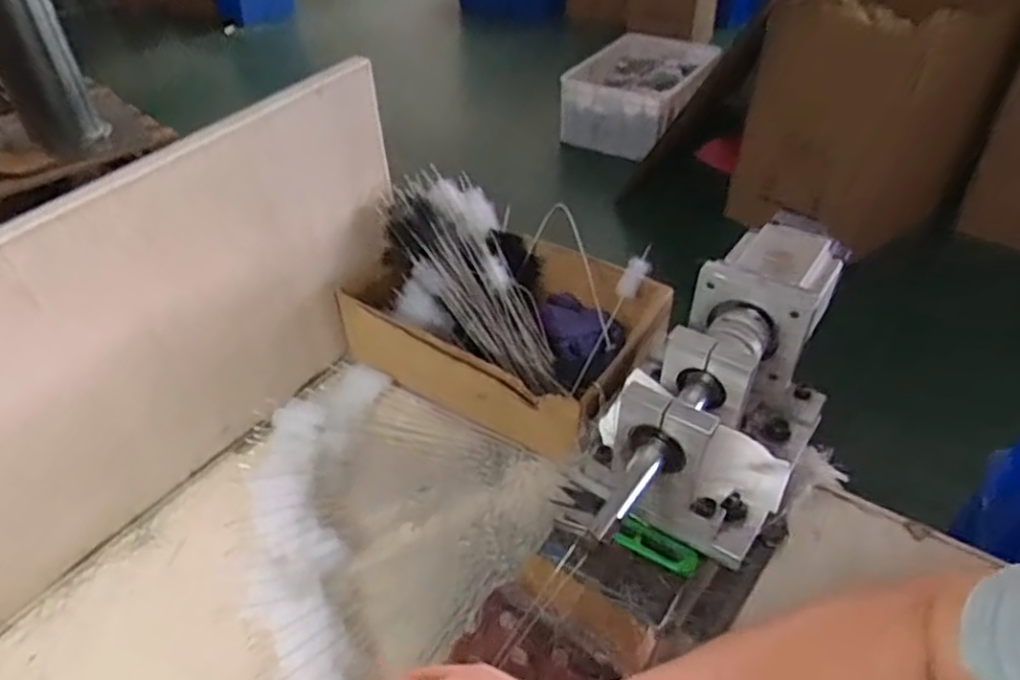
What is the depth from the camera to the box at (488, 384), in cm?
67.8
